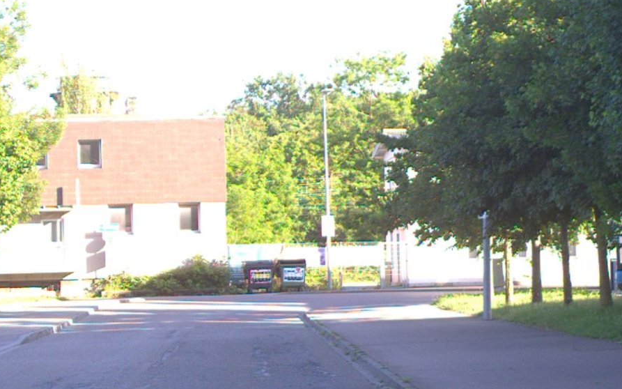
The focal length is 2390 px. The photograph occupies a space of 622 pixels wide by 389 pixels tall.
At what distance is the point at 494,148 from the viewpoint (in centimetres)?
4570

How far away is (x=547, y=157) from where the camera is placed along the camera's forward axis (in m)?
47.9

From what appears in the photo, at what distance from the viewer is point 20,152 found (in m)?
70.9

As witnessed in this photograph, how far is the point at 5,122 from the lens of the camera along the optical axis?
7132 centimetres

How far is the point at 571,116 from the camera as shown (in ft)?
122

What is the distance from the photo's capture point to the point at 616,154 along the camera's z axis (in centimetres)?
3652
